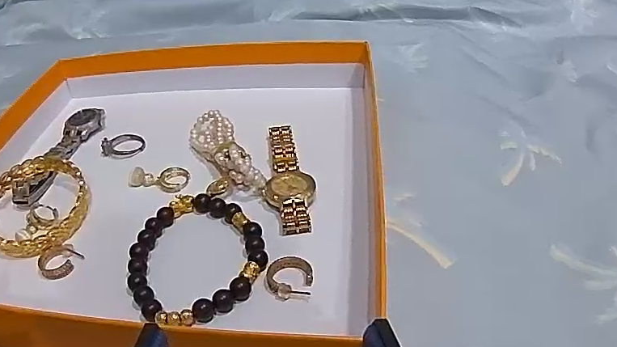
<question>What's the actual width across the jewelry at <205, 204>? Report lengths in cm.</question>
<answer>5.9 cm</answer>
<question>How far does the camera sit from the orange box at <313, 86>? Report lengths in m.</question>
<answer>0.300 m</answer>
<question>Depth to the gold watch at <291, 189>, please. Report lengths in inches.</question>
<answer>8.7 in</answer>
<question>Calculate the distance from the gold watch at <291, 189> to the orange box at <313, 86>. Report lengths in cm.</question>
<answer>10.5 cm</answer>
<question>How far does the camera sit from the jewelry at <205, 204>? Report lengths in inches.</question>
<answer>8.8 in</answer>
